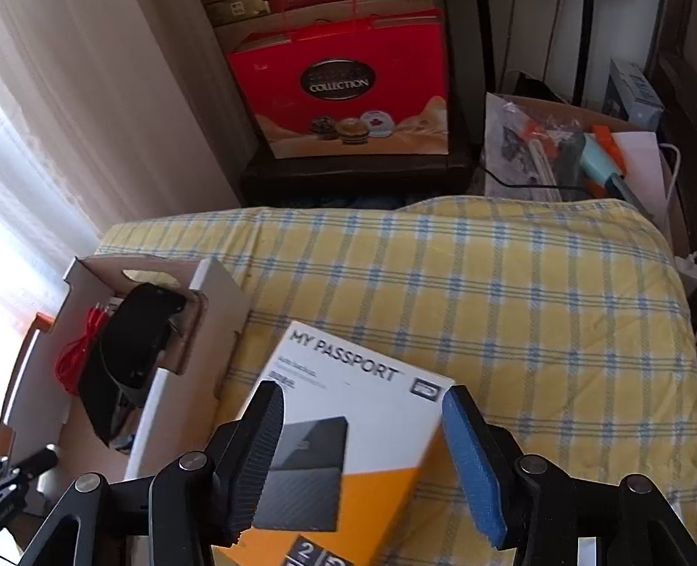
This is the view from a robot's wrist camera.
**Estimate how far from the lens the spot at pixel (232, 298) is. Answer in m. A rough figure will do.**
Roughly 0.25 m from the viewpoint.

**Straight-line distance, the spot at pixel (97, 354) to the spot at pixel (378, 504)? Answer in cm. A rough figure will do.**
About 23 cm, straight-line.

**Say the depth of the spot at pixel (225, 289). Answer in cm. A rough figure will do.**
Somewhere near 24 cm.

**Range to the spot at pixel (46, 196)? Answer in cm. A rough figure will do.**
The camera is 36 cm from the spot at pixel (46, 196).

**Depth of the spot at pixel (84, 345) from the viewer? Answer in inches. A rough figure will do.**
Roughly 10 in from the viewpoint.

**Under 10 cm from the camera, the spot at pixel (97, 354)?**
No.

